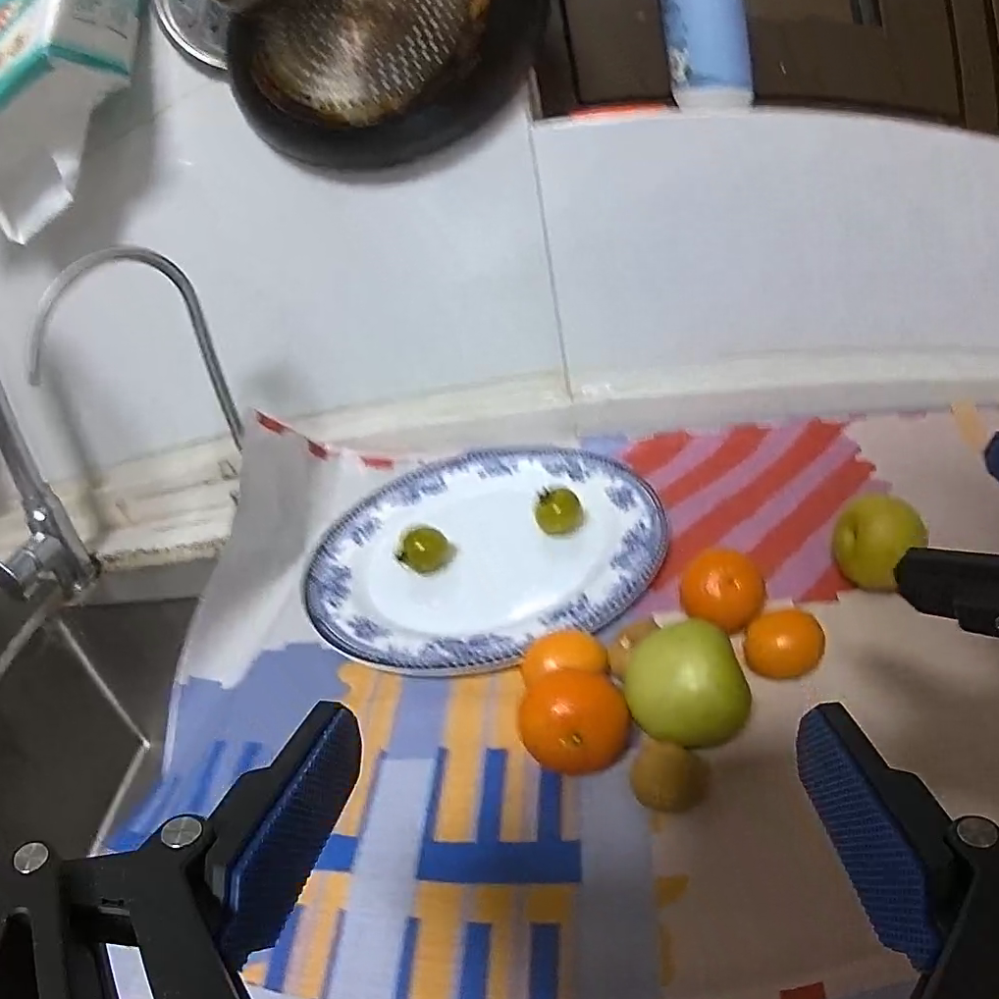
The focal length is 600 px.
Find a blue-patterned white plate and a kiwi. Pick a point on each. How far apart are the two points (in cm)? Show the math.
Blue-patterned white plate: at (630, 555), depth ~ 32.2 cm
Kiwi: at (669, 776), depth ~ 19.8 cm
Gap across the image ~ 7.5 cm
Depth gap = 32.2 - 19.8 = 12.4 cm
Distance = sqrt(gap across the image**2 + depth gap**2) = sqrt(7.5**2 + 12.4**2) = 14.5 cm
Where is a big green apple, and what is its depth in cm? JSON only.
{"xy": [686, 683], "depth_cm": 20.9}
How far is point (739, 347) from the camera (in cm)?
42.0
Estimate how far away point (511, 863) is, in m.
0.196
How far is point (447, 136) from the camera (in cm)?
32.3
